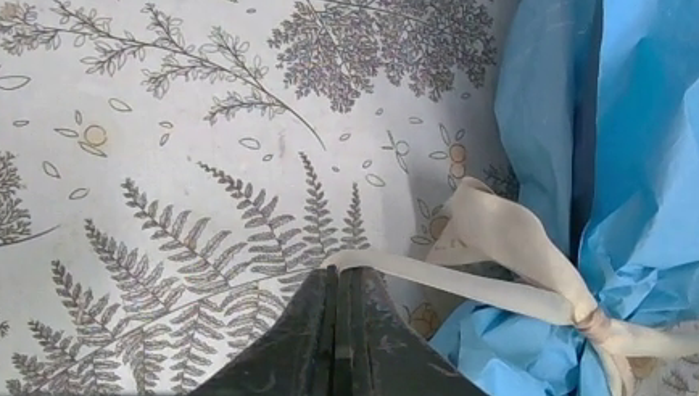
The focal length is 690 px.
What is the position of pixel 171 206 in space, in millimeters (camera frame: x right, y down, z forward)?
(-66, 3, 258)

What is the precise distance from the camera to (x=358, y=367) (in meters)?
0.087

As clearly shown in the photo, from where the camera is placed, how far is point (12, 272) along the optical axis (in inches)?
9.07

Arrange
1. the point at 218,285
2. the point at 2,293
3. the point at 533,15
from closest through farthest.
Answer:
1. the point at 2,293
2. the point at 218,285
3. the point at 533,15

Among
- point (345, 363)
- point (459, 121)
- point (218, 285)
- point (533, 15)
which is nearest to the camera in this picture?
point (345, 363)

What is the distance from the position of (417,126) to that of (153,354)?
15.0 centimetres

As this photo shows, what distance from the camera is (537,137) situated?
284 mm

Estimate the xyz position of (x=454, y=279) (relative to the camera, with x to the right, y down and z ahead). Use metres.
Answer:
(0.040, 0.031, 0.263)

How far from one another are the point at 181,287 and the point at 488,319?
116 mm

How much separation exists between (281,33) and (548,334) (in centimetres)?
15.8

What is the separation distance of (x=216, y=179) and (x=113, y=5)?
73 mm

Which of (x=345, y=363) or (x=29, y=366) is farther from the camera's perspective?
(x=29, y=366)

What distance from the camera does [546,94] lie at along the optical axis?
28.0cm

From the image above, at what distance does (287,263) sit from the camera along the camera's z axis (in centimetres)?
28.1

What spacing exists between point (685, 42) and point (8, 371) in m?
0.264

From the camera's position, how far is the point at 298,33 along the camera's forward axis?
0.288m

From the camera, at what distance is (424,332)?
0.308 meters

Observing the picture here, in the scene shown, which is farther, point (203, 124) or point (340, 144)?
point (340, 144)

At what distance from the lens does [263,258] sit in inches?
10.84

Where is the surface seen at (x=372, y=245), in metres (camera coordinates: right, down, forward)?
(0.010, 0.021, 0.301)

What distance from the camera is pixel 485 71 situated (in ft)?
1.109

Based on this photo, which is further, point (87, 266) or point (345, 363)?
point (87, 266)

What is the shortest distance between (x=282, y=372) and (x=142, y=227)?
0.180 m
